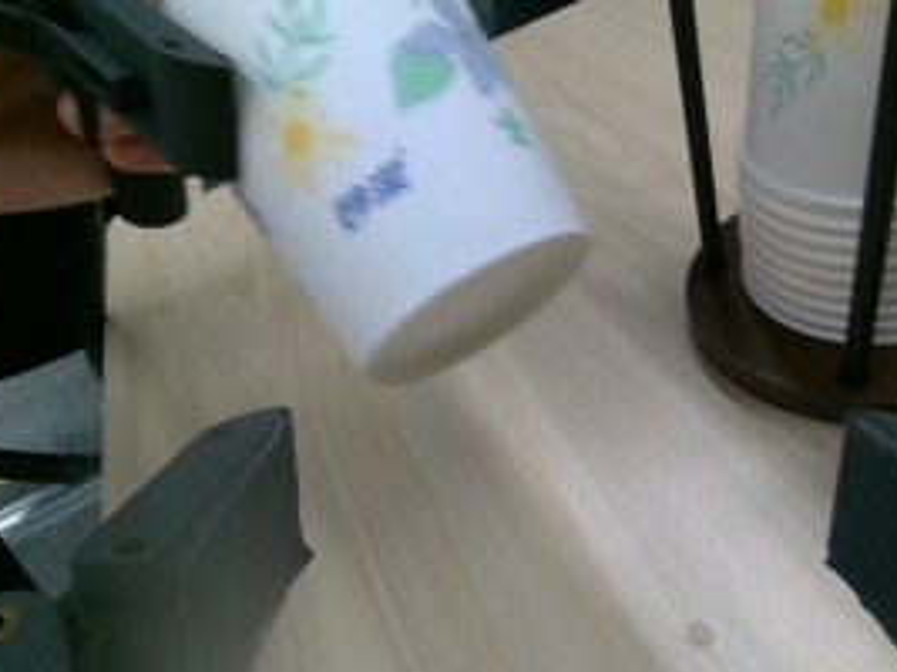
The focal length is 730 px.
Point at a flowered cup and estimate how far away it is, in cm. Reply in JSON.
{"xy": [398, 189], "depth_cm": 12.1}
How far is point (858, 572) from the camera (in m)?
0.09
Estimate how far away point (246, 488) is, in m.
0.08
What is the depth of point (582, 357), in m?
0.25
